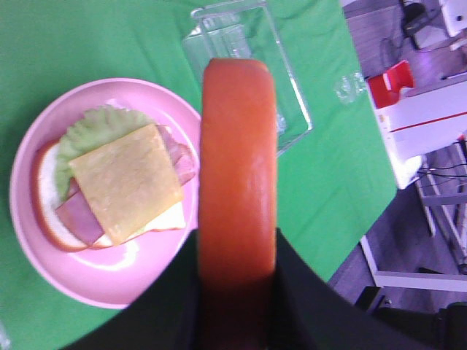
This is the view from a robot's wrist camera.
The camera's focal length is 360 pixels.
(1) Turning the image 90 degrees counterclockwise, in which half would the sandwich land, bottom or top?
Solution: Bottom
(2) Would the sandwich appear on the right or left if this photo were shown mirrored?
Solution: Right
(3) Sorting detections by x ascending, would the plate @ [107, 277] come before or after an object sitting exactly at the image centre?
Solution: Before
